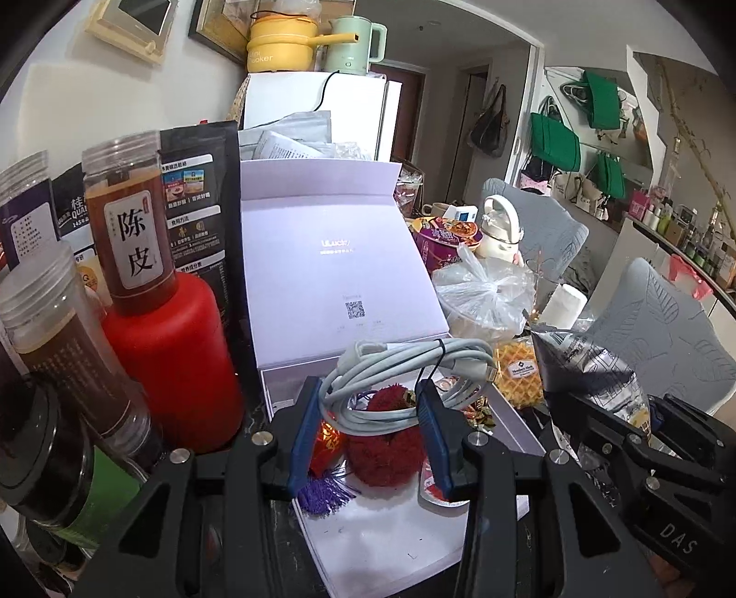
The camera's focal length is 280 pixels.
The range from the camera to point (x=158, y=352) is 14.7 centimeters.
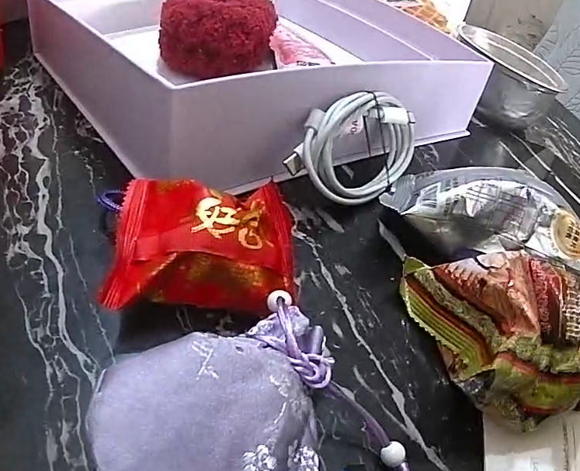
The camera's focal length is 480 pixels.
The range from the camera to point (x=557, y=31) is 66.0 centimeters.
